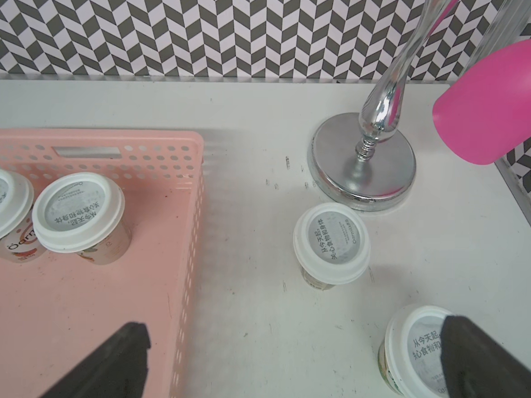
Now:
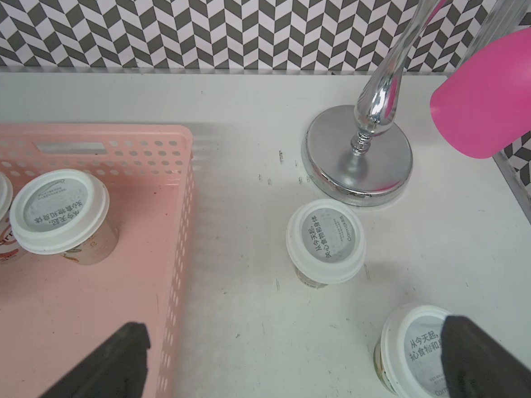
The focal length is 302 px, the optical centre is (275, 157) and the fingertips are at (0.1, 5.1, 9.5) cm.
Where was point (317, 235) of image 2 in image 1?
[323, 237]
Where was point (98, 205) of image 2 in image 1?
[114, 207]
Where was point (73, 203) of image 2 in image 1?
[90, 204]
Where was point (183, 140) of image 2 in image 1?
[195, 145]
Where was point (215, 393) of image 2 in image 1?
[224, 389]
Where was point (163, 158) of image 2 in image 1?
[175, 162]
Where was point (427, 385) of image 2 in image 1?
[430, 383]
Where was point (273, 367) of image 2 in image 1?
[280, 366]
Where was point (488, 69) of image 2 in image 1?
[488, 79]
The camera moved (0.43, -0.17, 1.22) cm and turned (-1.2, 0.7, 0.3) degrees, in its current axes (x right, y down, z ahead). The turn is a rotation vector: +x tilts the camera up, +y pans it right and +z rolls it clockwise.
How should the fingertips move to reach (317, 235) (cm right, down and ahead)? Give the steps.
In image 1: (323, 237)
Lens distortion: small
Without the rotation = (323, 237) rotated by (1.2, -0.7, -0.3) degrees = (319, 230)
Disparity in y = 230 − 235 = -5 px, too small to triangulate
Depth ≈ 27.5 cm
Right of the camera ≈ 3.8 cm
Down from the camera ≈ 6.6 cm
Offset = (right, down, depth) − fingertips = (3.8, 6.6, 27.5) − (0.1, 5.1, 9.5) = (3.7, 1.5, 18.0) cm
Between the fingers? no
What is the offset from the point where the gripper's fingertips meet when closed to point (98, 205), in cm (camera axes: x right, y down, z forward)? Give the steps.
In image 1: (114, 207)
Lens distortion: small
Without the rotation = (114, 207) rotated by (1.2, -0.7, -0.3) degrees = (110, 202)
Disparity in x = 110 − 98 = 12 px
Pixels from centre = 110 − 275 = -165 px
Depth = (focal length × move right − pixels from centre × move ahead) / disparity = (302 × 0.43 − (-165) × 1.22) / 12 = (129.86 − (-201.3)) / 12 = 331.16 / 12 = 27.6 cm
Right of the camera ≈ -16.3 cm
Down from the camera ≈ 4.2 cm
Offset = (right, down, depth) − fingertips = (-16.3, 4.2, 27.6) − (0.1, 5.1, 9.5) = (-16.4, -0.9, 18.1) cm
Between the fingers? no
